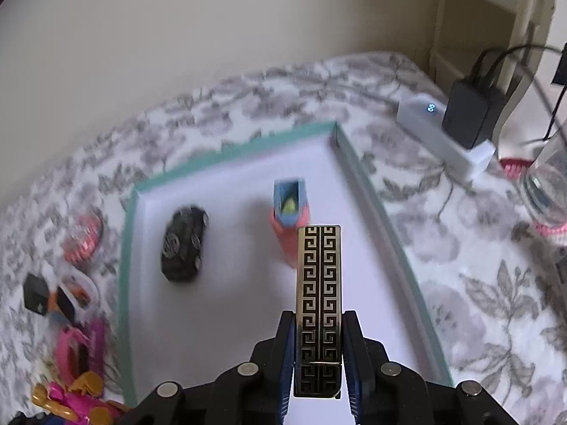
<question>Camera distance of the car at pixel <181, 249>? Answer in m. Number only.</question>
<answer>0.197</answer>
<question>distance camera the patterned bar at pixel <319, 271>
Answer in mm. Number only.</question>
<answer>121</answer>
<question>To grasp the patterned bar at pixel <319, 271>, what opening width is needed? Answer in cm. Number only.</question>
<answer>2.0</answer>
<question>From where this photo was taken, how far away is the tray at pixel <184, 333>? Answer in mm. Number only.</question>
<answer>193</answer>
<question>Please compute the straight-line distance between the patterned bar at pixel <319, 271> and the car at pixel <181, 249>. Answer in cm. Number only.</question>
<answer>13.3</answer>
